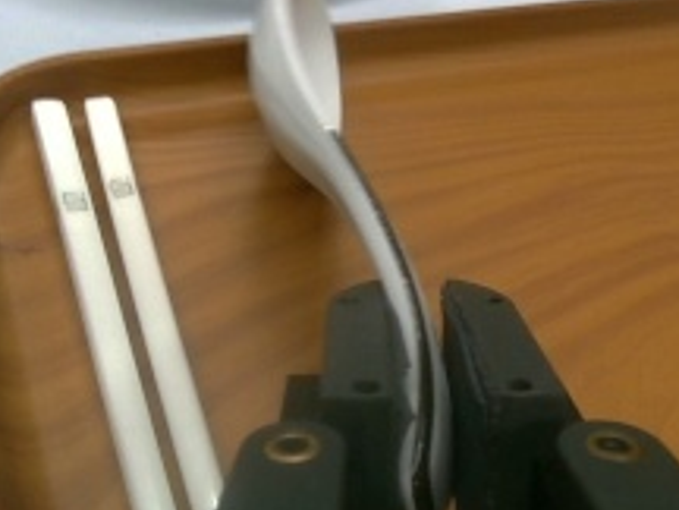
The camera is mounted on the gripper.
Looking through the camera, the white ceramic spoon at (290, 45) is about one hundred thirty-five millimetres away.
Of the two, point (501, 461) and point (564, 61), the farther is point (564, 61).
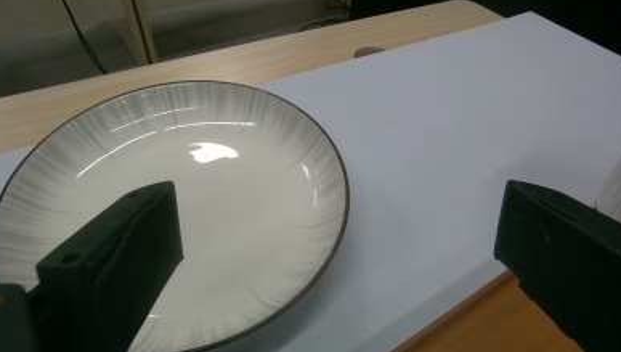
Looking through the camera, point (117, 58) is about one thousand four hundred seventy-two millimetres away.
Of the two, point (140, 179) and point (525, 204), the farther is point (140, 179).
